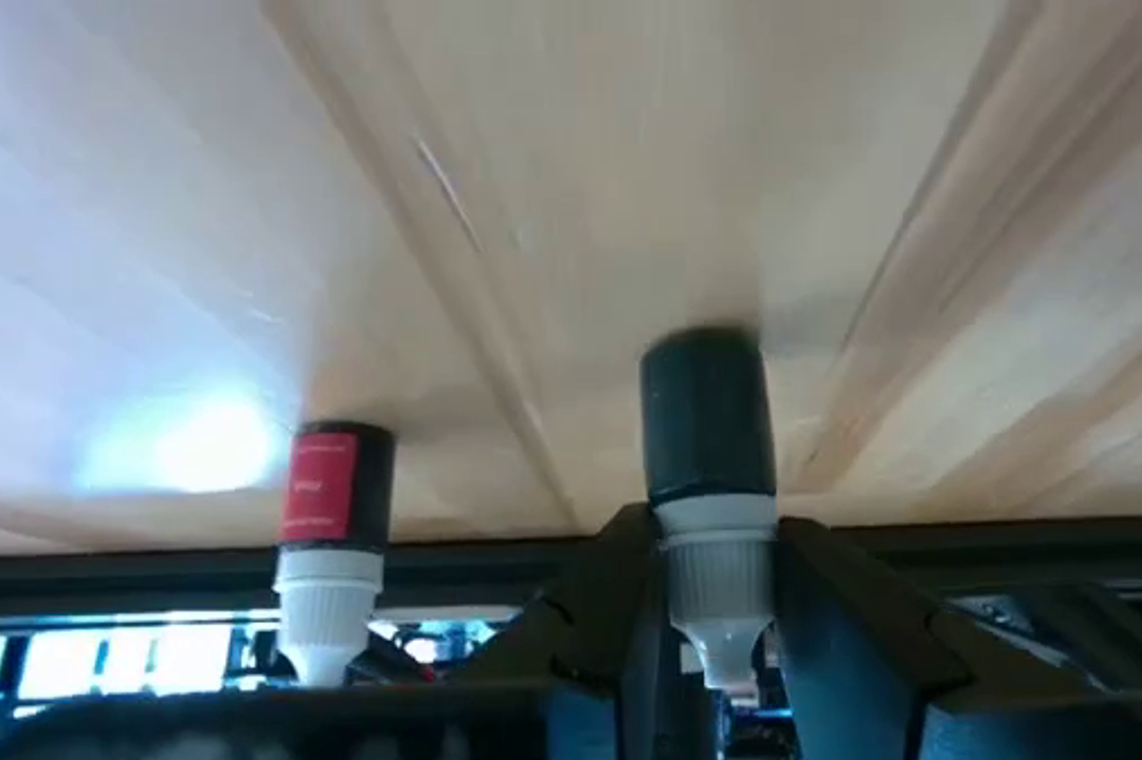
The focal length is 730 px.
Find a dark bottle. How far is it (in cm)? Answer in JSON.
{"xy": [707, 422], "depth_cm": 10.3}
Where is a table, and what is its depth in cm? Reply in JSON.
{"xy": [1012, 271], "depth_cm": 9.4}
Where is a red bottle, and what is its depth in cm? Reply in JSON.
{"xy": [337, 483], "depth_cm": 13.2}
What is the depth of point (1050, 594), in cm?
23.7
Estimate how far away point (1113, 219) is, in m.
0.084
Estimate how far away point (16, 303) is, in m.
0.093
